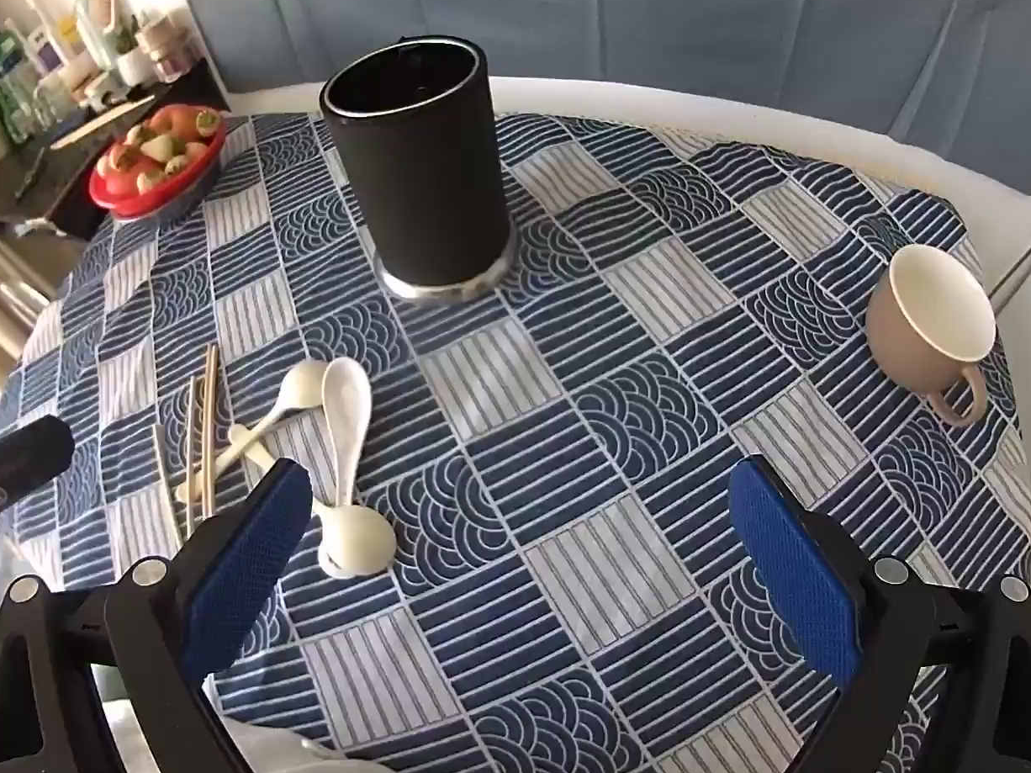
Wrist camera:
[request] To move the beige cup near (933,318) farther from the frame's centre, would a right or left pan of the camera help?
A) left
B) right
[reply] A
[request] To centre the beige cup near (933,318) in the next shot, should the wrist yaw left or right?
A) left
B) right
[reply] B
